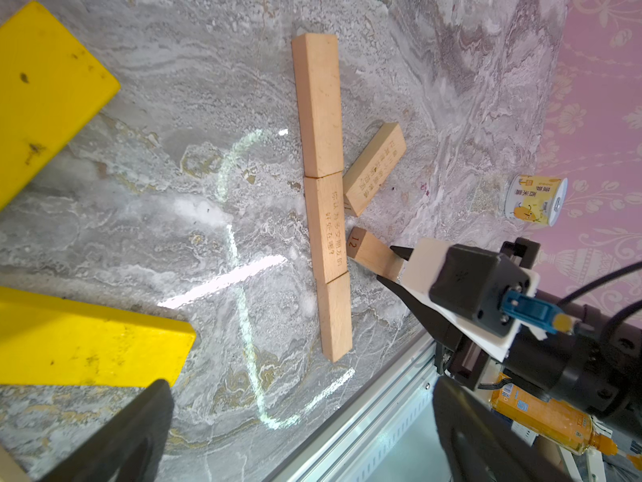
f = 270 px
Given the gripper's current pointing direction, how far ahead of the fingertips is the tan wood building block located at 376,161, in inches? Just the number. 5.9
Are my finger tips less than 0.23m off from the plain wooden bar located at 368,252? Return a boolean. true
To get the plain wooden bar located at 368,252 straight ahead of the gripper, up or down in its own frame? down
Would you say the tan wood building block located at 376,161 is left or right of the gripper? right
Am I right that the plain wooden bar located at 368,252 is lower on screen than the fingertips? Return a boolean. false
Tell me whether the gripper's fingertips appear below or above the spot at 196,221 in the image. below
